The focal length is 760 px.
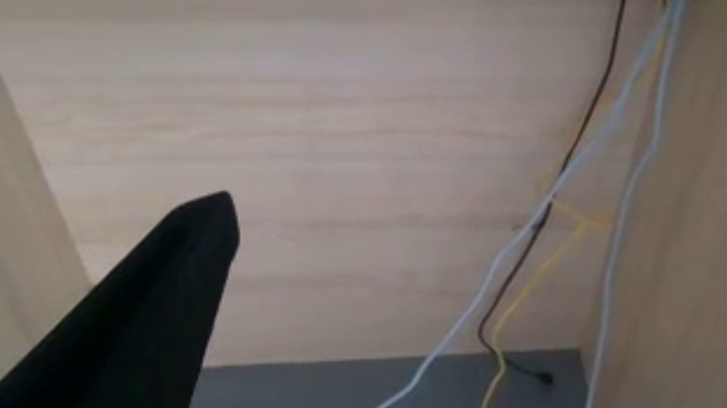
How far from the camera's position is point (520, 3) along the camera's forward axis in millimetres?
842

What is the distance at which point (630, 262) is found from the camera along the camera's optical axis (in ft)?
3.228

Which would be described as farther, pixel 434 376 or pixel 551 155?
pixel 434 376

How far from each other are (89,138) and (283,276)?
31.9cm

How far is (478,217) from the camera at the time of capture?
3.472 feet

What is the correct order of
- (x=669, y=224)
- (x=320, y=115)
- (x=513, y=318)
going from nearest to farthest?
(x=669, y=224)
(x=320, y=115)
(x=513, y=318)

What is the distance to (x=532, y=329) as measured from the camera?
1.228 meters

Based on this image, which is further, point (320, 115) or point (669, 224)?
point (320, 115)

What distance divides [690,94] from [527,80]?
19.5 centimetres

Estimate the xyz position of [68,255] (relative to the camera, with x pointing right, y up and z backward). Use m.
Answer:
(-0.364, -0.069, -1.053)

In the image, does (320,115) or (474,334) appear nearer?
(320,115)

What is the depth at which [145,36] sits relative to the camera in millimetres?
883

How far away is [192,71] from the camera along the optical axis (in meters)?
0.911

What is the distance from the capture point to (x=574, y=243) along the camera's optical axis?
3.577 feet

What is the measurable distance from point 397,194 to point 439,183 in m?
0.059

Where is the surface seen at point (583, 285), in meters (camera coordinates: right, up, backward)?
(0.346, -0.128, -1.152)

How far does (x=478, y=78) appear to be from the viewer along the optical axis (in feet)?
2.984

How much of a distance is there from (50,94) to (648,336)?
756 mm

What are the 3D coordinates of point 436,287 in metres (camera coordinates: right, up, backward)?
(0.119, -0.130, -1.158)

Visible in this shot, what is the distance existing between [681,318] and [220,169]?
1.919ft

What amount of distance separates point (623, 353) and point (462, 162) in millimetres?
345

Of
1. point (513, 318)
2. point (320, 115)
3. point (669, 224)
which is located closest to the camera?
point (669, 224)

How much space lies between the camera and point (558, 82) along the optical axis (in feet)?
2.983
